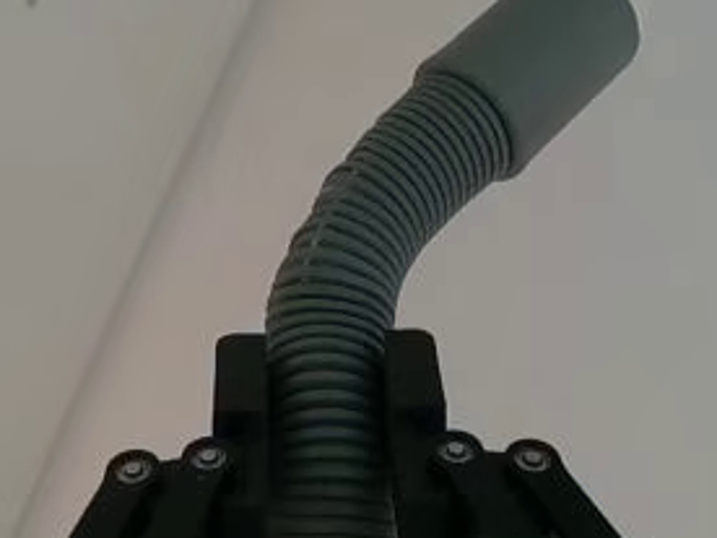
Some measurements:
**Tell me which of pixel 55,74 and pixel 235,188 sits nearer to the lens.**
pixel 55,74

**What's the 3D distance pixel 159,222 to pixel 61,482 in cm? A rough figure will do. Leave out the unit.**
10

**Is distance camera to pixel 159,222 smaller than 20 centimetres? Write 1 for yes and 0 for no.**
0

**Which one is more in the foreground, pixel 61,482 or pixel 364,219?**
pixel 364,219

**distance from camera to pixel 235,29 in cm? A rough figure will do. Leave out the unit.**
36

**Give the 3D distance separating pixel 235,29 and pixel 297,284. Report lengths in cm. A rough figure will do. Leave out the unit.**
22

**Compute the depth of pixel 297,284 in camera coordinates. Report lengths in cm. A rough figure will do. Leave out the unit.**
17

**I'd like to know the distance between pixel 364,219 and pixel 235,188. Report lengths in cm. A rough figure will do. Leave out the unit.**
24

